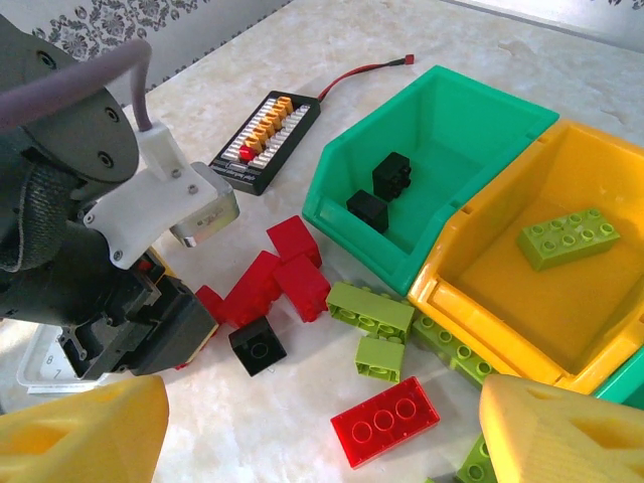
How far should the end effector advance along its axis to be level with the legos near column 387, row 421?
4.4 inches

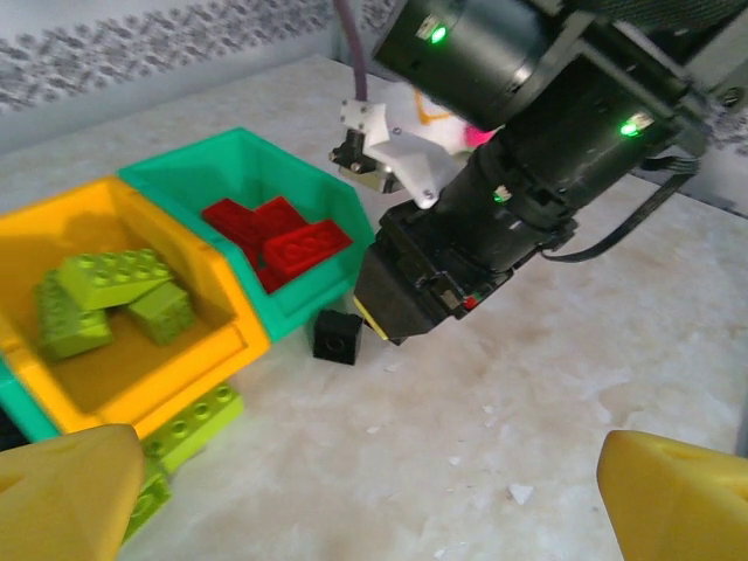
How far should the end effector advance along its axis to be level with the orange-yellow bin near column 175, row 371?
5.8 inches

